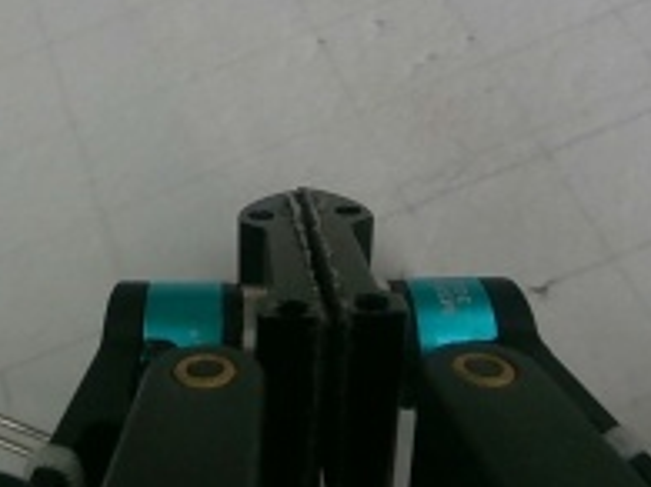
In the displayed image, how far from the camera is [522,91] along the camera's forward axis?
12.6 centimetres

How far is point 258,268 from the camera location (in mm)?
92

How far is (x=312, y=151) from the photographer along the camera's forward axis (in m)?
0.12

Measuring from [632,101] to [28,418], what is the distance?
0.11 meters

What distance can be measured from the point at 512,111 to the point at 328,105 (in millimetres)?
30

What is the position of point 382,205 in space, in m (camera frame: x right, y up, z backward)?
(0.009, 0.006, -0.120)

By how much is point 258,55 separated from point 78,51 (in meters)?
0.04

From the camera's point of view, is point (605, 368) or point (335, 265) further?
point (605, 368)

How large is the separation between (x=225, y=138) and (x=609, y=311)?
0.217ft

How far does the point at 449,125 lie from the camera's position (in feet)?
0.41

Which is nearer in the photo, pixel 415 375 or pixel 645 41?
pixel 415 375

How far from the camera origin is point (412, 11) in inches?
5.24

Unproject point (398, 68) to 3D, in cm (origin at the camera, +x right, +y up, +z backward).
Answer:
(1.2, 3.1, -12.9)

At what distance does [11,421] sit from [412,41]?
9.3cm

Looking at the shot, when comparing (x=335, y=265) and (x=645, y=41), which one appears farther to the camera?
(x=645, y=41)

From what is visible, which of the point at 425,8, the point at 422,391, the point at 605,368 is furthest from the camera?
the point at 425,8

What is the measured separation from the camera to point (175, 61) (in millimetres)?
131

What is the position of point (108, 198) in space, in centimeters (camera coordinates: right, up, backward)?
(-3.8, 0.8, -12.2)

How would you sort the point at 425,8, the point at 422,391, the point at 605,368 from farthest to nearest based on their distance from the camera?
the point at 425,8
the point at 605,368
the point at 422,391

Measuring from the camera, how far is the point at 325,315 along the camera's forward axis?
75mm

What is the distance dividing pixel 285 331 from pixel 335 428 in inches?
0.47

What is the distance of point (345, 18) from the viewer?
133 mm

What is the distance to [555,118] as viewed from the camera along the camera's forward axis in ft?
0.41
